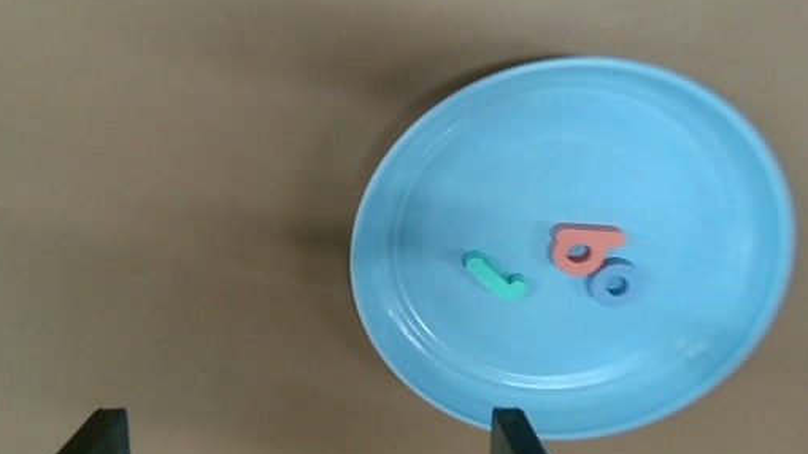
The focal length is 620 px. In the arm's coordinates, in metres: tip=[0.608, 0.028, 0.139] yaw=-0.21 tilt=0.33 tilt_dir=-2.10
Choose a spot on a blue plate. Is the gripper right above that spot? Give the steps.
Blue plate: pixel (478, 313)
Spot straight below the gripper: (357, 216)
Offset right in the image ≈ 0.060 m
Offset up in the image ≈ -0.059 m
Image right, in the arm's axes = (cos(yaw), sin(yaw)) = (cos(-0.21), sin(-0.21)) = (0.978, -0.208)
Image up, in the arm's axes = (-sin(yaw), cos(yaw)) = (0.208, 0.978)
Move = offset right × image right + offset up × image up = 0.060 × (0.978, -0.208) + (-0.059) × (0.208, 0.978) = (0.046, -0.070) m
Target = tip + move = (0.608, 0.028) + (0.046, -0.070) = (0.654, -0.042) m
Length of the move = √(0.046² + (-0.070)²) = 0.084 m
Lined up (within 0.02 m)? 0.084 ≥ 0.02, so no
